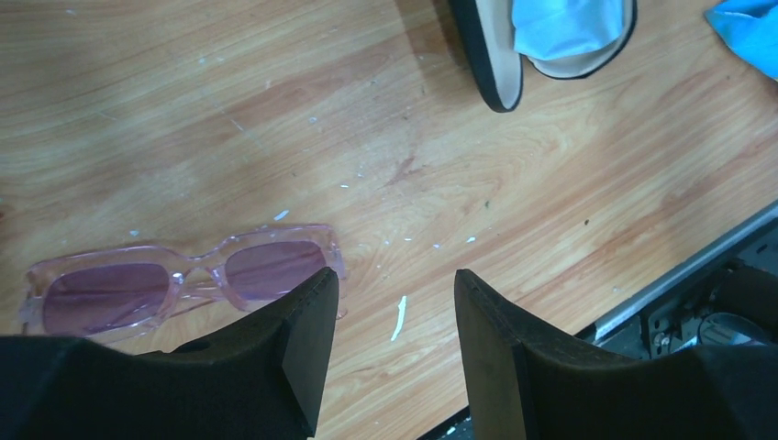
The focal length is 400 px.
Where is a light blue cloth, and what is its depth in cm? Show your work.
Location: (565, 27)
Edges: (515, 30), (622, 30)
Size in the image = 622 - 515 = 107 px
Actual size: about 5.6 cm
Distance from the camera = focal length * actual size / size in the image = 400 * 5.6 / 107 = 20.9 cm
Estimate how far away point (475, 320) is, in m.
0.109
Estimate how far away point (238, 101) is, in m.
0.191
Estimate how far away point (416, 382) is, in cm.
29.0
